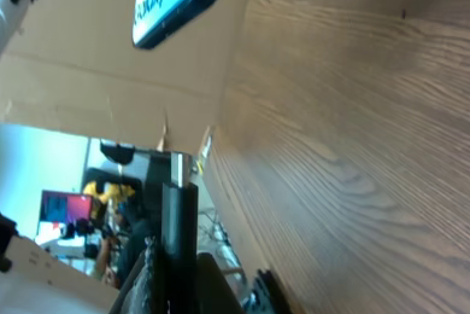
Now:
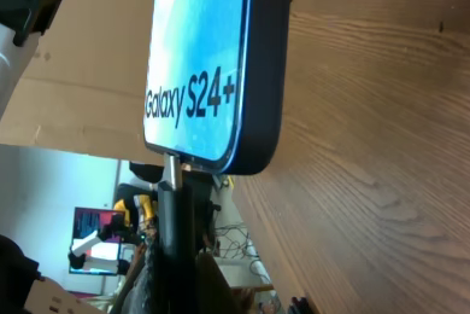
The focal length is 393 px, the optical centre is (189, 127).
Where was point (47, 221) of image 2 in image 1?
[13, 205]
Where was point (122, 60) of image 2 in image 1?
[97, 38]
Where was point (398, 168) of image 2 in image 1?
[359, 145]
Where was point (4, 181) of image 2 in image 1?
out of view
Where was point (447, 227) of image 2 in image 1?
[401, 198]
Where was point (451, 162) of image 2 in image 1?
[407, 139]
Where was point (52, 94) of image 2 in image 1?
[25, 70]
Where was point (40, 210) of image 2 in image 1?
[5, 194]
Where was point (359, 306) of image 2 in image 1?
[319, 274]
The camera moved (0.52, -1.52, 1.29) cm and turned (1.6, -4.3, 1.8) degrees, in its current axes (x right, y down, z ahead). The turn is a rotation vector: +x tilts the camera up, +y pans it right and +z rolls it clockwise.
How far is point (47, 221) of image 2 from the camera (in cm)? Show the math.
In image 1: (13, 205)
Lens distortion: small
Without the rotation = (13, 205) rotated by (-1.6, 4.3, -1.8) degrees = (49, 219)
Parallax in x = 49 - 47 = 2 px, too small to triangulate
Estimated depth ≈ 352.8 cm
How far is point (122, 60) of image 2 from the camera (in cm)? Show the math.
In image 1: (97, 38)
Lens distortion: small
Without the rotation = (97, 38) rotated by (-1.6, 4.3, -1.8) degrees = (126, 53)
Parallax in y = 53 - 60 = -7 px, too small to triangulate
Estimated depth ≈ 73.6 cm
